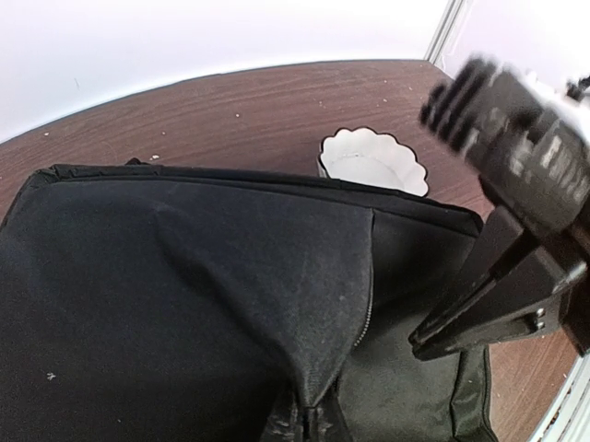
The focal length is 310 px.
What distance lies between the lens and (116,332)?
13.3 centimetres

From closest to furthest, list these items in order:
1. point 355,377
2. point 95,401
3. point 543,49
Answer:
point 95,401
point 355,377
point 543,49

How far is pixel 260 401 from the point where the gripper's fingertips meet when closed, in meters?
0.05

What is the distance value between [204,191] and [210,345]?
9.6 centimetres

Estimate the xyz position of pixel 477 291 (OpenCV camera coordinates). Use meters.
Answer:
(0.077, 0.027, 0.120)

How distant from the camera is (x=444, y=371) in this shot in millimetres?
190

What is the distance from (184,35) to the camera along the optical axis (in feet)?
1.39

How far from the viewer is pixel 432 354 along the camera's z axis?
13.6 cm

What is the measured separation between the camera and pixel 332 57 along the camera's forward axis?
2.036 ft

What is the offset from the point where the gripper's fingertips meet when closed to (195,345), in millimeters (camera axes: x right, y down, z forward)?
(-52, 2, 42)

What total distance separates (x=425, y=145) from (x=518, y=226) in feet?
1.35

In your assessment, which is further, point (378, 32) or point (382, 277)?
point (378, 32)

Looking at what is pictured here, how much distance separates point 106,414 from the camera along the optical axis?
0.11m

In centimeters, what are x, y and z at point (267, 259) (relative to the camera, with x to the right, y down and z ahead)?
(-1.8, 1.5, 15.6)

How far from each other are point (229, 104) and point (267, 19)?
7.93 inches

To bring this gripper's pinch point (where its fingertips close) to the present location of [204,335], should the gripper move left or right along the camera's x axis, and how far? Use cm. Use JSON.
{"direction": "left", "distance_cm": 4.8}

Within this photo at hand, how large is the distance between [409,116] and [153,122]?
1.423 ft

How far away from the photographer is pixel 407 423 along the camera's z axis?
0.557ft

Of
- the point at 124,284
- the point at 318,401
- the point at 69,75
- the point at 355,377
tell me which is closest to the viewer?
the point at 318,401

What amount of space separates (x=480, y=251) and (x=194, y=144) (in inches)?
14.26

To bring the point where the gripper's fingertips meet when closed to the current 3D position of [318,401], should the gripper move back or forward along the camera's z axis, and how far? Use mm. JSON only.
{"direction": "back", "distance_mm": 18}

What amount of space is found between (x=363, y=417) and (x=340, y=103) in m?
0.47

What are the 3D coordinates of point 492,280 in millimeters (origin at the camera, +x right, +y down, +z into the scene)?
(84, 22, 118)

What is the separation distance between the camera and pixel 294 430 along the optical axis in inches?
2.53

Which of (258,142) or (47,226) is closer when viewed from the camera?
(47,226)

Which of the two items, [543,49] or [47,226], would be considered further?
[543,49]

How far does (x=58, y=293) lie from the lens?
139 millimetres
